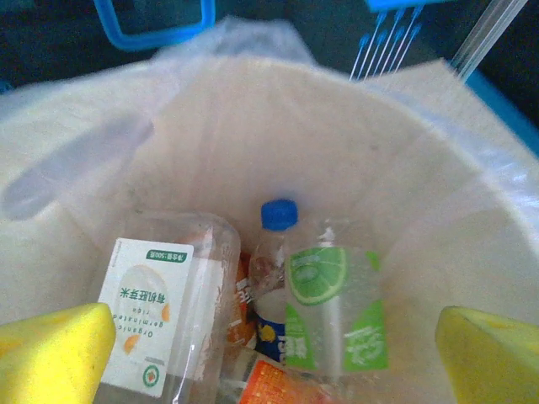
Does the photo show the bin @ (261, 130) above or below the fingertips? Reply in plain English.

In the photo, the bin @ (261, 130) is above the fingertips.

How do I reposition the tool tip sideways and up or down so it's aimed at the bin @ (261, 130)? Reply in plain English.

0.4 inches to the left and 0.7 inches up in the tool frame.

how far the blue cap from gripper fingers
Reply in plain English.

roughly 6.9 inches

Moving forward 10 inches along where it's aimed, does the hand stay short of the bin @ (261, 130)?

No.

